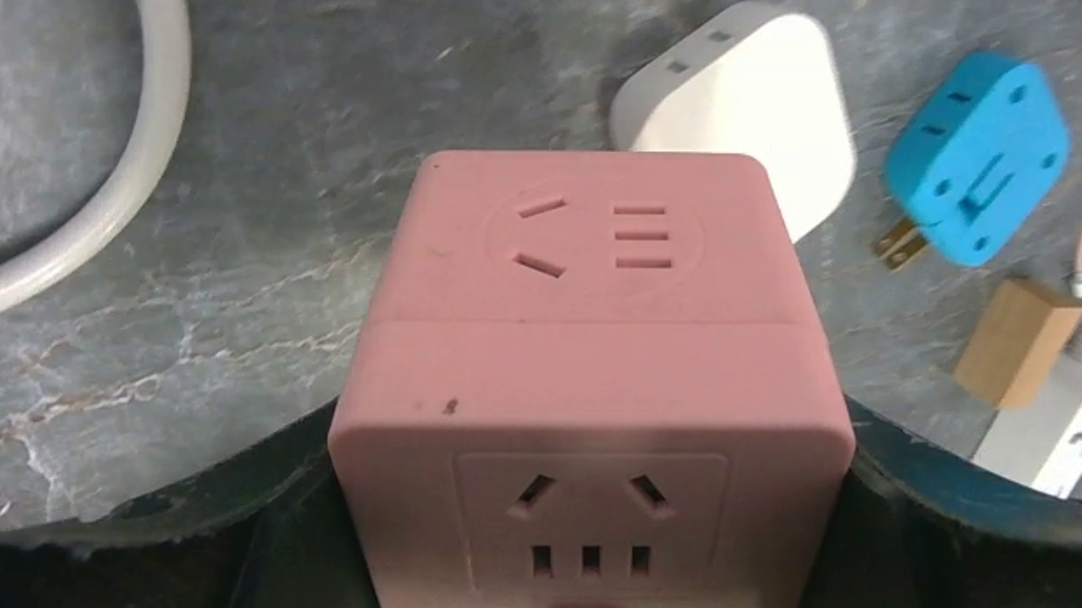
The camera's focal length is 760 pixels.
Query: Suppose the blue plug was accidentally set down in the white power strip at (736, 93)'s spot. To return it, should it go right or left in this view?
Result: right
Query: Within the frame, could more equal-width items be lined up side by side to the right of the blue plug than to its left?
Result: no
